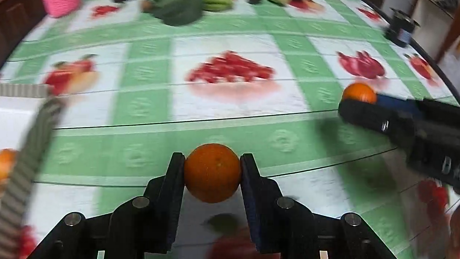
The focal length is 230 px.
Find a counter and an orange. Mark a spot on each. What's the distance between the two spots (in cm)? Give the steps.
Counter: pixel (148, 131), depth ≈ 19.6 cm
Orange: pixel (212, 173), depth ≈ 10.3 cm
Gap in the image plane ≈ 5.7 cm
Depth gap = 19.6 − 10.3 = 9.3 cm
Distance = √(gap in the image plane² + depth gap²) = √(5.7² + 9.3²) = 10.9 cm
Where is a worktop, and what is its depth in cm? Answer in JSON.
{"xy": [148, 105], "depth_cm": 21.5}
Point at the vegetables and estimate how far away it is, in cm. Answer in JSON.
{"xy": [192, 1], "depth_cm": 32.0}
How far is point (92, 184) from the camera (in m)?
0.158
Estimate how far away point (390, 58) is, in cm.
29.5
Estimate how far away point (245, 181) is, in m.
0.099
